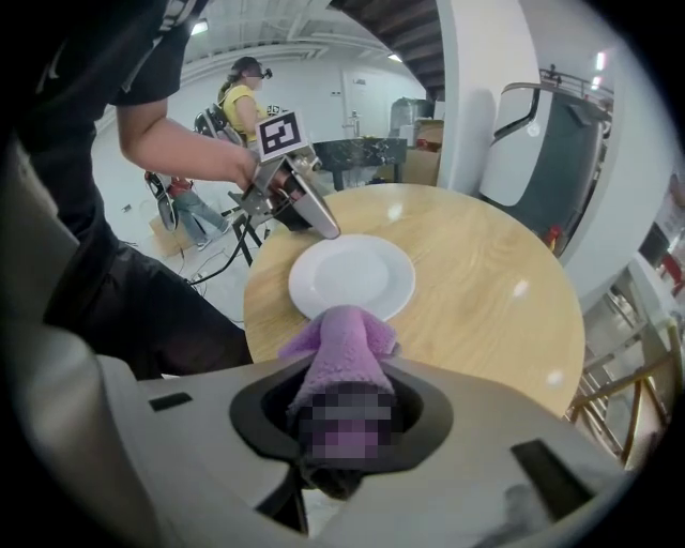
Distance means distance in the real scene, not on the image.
point (257, 276) / point (257, 269) distance - 2 centimeters
point (487, 334) distance from point (212, 252) - 264 centimeters
camera depth of point (409, 233) - 31 centimeters
depth reading for point (306, 182) - 21 centimeters
estimated depth of point (487, 334) - 15 centimeters
point (273, 206) distance from viewpoint - 23 centimeters
estimated 3D distance, point (306, 182) to point (273, 206) - 6 centimeters
camera depth of point (257, 276) - 24 centimeters
